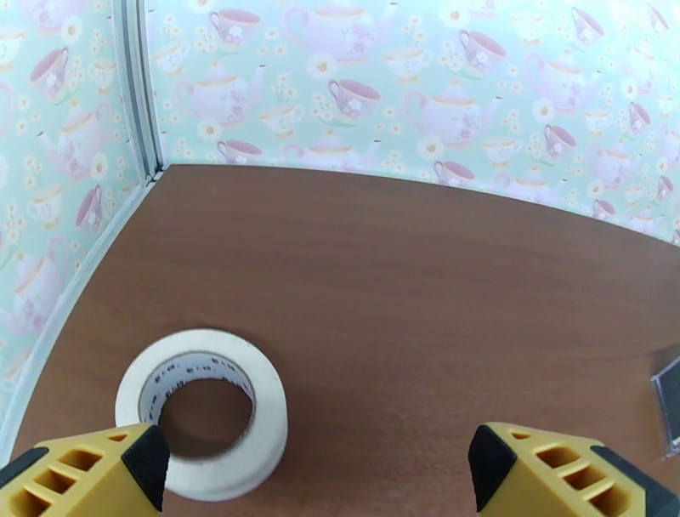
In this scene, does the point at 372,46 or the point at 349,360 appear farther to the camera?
the point at 372,46

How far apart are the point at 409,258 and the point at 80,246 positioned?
0.364m

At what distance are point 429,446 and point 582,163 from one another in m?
0.481

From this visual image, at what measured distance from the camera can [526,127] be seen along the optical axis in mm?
402

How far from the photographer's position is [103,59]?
0.302 metres

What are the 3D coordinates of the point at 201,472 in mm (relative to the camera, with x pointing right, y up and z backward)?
(-69, -112, -164)

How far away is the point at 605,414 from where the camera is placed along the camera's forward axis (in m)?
0.224

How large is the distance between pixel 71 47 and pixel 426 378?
1.548 feet

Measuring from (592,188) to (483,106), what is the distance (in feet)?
0.844

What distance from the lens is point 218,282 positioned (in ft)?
1.009

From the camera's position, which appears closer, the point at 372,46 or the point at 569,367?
the point at 569,367

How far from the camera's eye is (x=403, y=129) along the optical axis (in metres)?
0.425

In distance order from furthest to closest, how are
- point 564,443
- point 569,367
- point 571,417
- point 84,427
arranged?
point 569,367
point 571,417
point 84,427
point 564,443

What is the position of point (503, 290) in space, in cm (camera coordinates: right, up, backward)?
(17.8, -2.2, -32.6)

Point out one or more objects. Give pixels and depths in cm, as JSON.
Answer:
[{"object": "tape", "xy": [204, 411], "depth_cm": 22.8}]

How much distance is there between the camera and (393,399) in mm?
243

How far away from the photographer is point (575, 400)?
0.782ft

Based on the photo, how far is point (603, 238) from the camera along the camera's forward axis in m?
0.412
